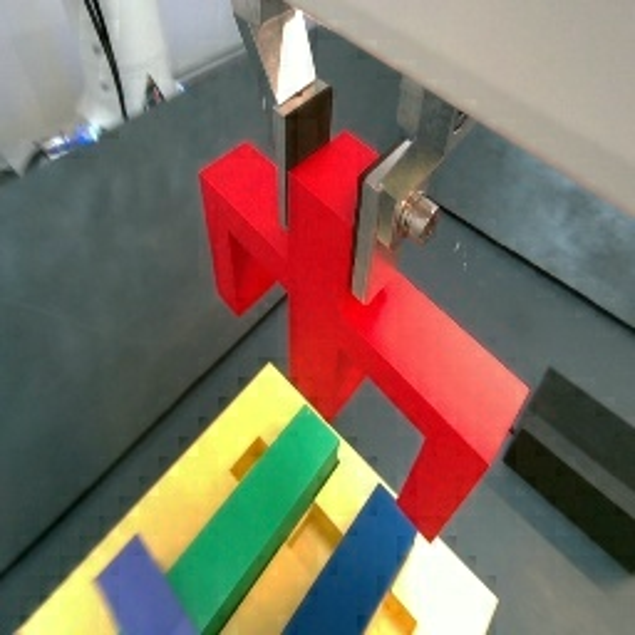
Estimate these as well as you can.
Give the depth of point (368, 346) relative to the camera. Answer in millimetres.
147

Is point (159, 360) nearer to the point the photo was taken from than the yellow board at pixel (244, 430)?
nope

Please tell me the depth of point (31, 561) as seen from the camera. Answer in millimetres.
324

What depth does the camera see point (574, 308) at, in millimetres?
488

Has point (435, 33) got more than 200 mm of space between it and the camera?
nope

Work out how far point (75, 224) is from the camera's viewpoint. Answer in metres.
0.351

